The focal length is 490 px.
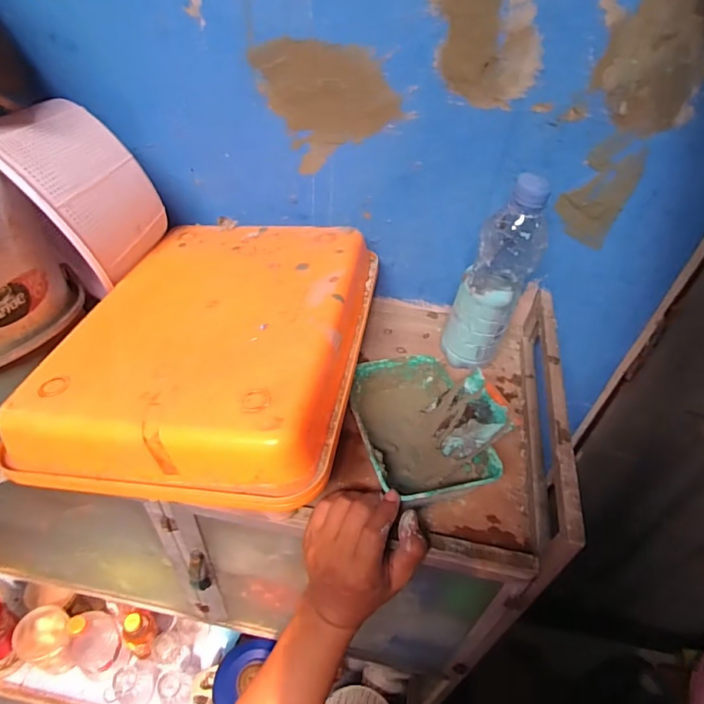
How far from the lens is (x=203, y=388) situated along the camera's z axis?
370 millimetres

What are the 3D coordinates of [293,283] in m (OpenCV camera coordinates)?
(-0.057, -0.067, 0.478)

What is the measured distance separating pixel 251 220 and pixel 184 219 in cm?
8.7

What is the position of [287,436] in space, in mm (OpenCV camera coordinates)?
(-44, 58, 335)

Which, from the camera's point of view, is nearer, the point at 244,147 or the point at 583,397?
the point at 244,147

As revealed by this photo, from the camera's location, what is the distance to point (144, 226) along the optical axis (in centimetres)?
50.9

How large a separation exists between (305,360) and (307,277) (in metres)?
0.124

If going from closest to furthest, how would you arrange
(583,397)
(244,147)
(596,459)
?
1. (244,147)
2. (583,397)
3. (596,459)

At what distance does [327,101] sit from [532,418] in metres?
0.394

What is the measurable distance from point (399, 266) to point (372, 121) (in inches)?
6.91

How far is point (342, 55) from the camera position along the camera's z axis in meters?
0.461

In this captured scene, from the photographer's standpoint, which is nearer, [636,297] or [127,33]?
[127,33]

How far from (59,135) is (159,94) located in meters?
0.114

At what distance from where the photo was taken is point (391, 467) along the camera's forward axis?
484mm

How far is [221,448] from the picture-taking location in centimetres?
34.3

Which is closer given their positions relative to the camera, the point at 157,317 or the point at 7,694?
the point at 157,317

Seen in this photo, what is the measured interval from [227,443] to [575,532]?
0.885 ft

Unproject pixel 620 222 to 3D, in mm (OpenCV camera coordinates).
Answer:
(285, -138, 521)

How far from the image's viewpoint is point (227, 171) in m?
0.568

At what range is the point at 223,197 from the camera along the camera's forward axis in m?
0.592

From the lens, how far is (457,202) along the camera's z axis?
542 mm

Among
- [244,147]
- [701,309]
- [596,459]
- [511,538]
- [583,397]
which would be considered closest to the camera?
[511,538]

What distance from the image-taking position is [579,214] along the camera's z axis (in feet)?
1.720
